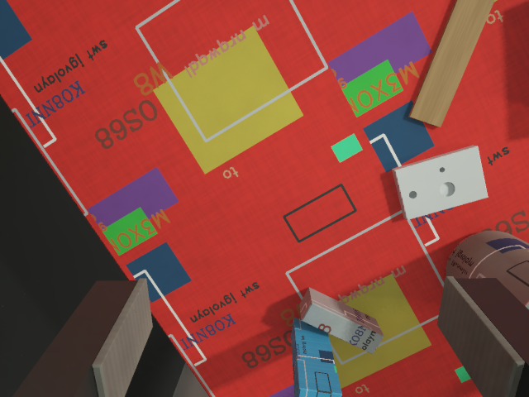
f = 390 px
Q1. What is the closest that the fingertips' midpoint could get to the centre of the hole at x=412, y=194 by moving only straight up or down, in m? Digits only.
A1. 0.107

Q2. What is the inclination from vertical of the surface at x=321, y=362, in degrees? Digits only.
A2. 0

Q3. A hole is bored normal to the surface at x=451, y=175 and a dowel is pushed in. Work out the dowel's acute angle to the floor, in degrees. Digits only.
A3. 90

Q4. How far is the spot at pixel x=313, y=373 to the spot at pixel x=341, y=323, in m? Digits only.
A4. 0.057

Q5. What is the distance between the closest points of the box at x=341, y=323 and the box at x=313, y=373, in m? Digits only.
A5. 0.005

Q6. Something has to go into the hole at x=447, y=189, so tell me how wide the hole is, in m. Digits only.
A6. 0.012

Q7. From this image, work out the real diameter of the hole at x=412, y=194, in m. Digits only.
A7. 0.007

